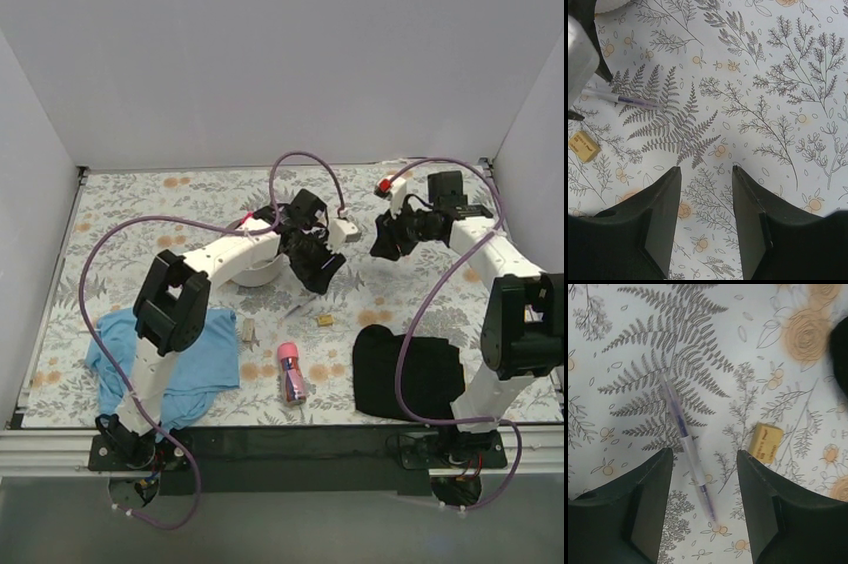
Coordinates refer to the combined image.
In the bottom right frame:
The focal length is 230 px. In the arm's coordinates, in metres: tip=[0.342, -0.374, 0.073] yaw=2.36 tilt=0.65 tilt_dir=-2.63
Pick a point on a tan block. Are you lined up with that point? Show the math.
Tan block: at (766, 442)
Going straight down, the gripper lands at: (693, 433)
Gap right in the picture ~ 0.061 m
Gap up in the picture ~ -0.009 m
Picture right, in the arm's axes = (cos(yaw), sin(yaw)) = (cos(2.36), sin(2.36)) = (-0.710, 0.704)
Picture up, in the arm's axes = (-sin(yaw), cos(yaw)) = (-0.704, -0.710)
Move = gap right * picture right + gap up * picture up = 0.061 * (-0.710, 0.704) + (-0.009) * (-0.704, -0.710) = (-0.037, 0.049) m
New position = tip + move = (0.342, -0.374) + (-0.037, 0.049) = (0.305, -0.325) m
Distance to move = sqrt((-0.037)**2 + 0.049**2) = 0.061 m
Lined up (within 0.02 m)? 0.061 >= 0.02, so no
